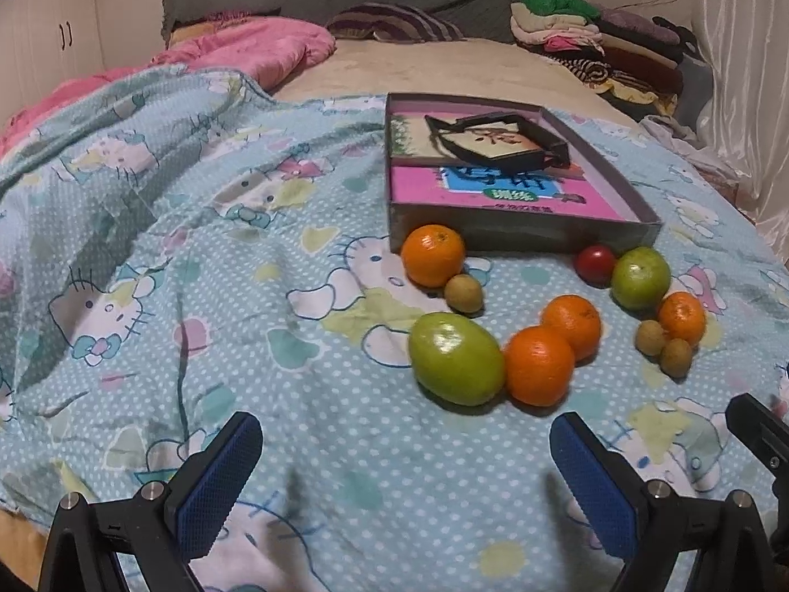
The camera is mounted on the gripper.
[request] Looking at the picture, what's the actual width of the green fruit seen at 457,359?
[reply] 5.0 centimeters.
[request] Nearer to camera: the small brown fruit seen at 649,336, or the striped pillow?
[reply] The small brown fruit.
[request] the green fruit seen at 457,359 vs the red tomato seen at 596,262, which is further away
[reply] The red tomato.
